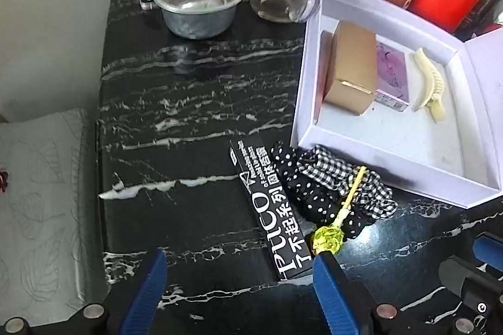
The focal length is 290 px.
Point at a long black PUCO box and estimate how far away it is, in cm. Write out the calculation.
Position in the image: (271, 209)
Edges: (244, 140), (299, 275)
Apparent span = sqrt((299 - 244)**2 + (275 - 140)**2) = 146 px
Physical span ~ 11.3 cm
Distance = focal length * physical span / apparent span = 290 * 11.3 / 146 = 22.4 cm
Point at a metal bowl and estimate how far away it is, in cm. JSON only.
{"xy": [199, 2], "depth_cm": 30.0}
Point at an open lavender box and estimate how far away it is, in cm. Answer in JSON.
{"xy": [402, 144], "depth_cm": 26.3}
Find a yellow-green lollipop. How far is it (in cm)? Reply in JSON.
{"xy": [327, 240], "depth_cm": 20.5}
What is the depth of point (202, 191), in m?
0.23
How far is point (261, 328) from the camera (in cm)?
20.1
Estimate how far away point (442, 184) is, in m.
0.22
